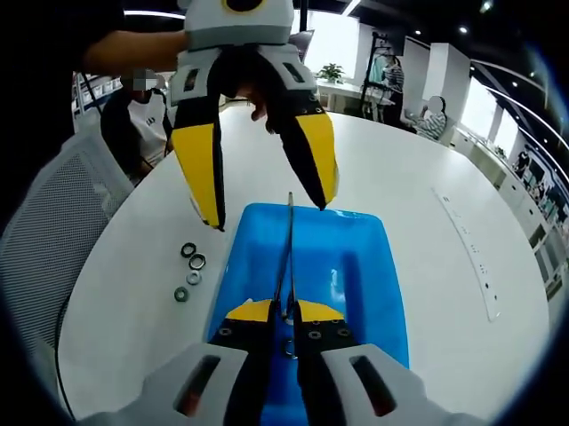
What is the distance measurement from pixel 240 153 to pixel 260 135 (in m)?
0.104

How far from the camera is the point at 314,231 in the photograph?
0.565ft

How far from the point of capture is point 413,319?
0.444 feet

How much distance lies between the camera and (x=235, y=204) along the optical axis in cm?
23.6

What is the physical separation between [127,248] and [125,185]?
146mm

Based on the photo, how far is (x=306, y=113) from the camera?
90mm

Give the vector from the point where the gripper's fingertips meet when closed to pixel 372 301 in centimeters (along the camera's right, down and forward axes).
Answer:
(6.9, 0.8, 0.7)

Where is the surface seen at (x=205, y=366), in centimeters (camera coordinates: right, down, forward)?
(-2.7, 5.1, 4.5)

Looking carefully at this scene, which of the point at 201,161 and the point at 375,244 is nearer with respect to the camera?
the point at 201,161

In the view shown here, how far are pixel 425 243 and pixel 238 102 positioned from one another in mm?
4518

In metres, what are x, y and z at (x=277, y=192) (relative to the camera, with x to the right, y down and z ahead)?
(-0.010, -0.034, 0.259)

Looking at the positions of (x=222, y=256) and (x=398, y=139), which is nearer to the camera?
(x=222, y=256)

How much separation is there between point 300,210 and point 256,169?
0.166m

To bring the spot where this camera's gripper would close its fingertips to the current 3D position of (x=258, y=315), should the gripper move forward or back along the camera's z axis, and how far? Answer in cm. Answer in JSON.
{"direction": "back", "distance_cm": 3.8}

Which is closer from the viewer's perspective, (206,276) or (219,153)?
(219,153)

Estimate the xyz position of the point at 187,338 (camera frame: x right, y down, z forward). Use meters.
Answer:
(-0.083, 0.103, 0.119)

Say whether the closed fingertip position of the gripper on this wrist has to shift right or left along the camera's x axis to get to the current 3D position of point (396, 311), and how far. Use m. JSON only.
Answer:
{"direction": "right", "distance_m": 0.072}

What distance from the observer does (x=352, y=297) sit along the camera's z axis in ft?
0.502

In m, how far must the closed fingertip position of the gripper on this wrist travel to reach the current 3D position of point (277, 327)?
0.031

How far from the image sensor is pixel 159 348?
0.105 metres

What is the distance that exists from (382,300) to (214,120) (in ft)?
0.528

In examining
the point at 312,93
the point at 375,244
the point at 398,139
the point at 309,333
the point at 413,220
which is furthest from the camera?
the point at 398,139

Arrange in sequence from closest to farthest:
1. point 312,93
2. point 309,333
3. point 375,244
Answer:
point 309,333 < point 312,93 < point 375,244

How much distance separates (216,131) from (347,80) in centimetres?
424.3

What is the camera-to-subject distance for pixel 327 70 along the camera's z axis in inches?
87.75

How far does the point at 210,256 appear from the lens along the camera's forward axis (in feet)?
0.592

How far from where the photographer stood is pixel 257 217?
161 millimetres
